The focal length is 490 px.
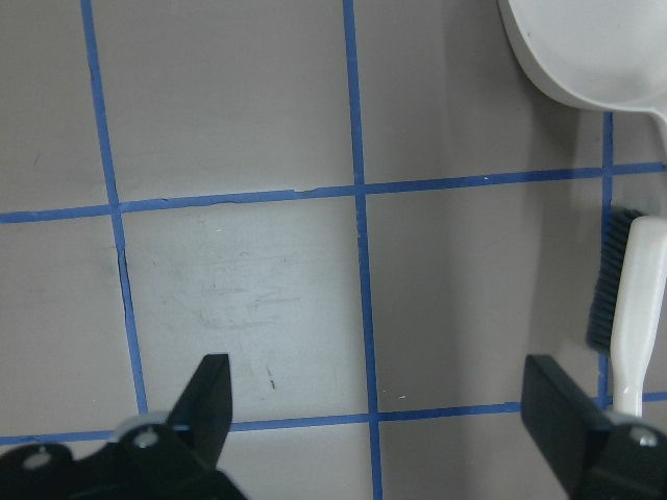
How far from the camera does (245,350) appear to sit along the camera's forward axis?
49.4 cm

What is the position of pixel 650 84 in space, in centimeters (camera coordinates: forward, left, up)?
(45.0, -28.6, 15.2)

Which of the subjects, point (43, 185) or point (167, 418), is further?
point (43, 185)

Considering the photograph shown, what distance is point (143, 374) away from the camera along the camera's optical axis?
497 millimetres

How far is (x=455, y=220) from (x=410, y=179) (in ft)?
0.197

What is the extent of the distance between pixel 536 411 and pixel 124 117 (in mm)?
445

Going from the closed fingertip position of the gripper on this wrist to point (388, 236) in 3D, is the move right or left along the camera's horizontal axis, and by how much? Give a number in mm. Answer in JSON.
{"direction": "right", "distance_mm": 33}

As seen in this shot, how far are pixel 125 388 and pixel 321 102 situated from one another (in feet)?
1.142

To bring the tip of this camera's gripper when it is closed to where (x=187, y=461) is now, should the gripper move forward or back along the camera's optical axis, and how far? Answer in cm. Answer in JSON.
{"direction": "back", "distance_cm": 6.8}

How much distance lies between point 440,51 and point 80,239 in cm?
38.7

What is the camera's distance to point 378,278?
48.3 centimetres

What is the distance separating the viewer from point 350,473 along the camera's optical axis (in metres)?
0.517

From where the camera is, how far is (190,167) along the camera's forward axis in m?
0.464

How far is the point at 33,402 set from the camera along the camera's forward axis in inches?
19.72

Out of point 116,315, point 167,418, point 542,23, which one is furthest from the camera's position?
point 116,315

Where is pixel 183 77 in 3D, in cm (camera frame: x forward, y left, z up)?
(45.1, 14.7, 15.8)

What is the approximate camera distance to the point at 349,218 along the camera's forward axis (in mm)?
473

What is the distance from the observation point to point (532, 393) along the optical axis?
0.450ft

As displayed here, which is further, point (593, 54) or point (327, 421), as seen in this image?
point (327, 421)

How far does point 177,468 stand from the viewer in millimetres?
88

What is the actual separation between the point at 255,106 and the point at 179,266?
0.171 meters

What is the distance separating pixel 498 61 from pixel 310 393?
0.371 meters

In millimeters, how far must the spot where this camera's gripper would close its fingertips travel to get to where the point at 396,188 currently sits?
327

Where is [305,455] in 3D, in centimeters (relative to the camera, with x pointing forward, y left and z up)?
(51.3, 3.8, -21.8)

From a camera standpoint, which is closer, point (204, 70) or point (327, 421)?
point (204, 70)

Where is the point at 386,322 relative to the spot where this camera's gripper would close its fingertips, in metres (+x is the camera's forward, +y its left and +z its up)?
(0.331, -0.033, -0.036)

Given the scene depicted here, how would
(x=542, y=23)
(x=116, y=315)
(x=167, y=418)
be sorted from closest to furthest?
(x=167, y=418), (x=542, y=23), (x=116, y=315)
